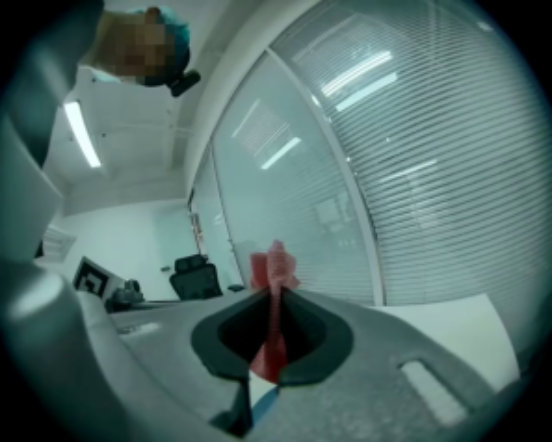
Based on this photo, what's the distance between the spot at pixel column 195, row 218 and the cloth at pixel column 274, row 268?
About 3360 millimetres apart.

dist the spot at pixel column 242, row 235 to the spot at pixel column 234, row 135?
Roughly 871 millimetres in a straight line.

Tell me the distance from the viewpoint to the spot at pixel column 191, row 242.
The depth is 2688 millimetres.

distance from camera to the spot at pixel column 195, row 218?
Maybe 2836 millimetres.

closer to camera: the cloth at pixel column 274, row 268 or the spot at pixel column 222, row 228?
The cloth at pixel column 274, row 268 is nearer the lens.

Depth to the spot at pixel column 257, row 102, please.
It's roughly 732 millimetres from the lens.

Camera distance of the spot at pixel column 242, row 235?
Close to 1041 millimetres.

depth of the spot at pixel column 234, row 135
Estimated at 984 millimetres.

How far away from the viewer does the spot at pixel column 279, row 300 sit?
Depth: 95 millimetres.

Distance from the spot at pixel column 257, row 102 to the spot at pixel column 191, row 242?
Just about 3008 millimetres.

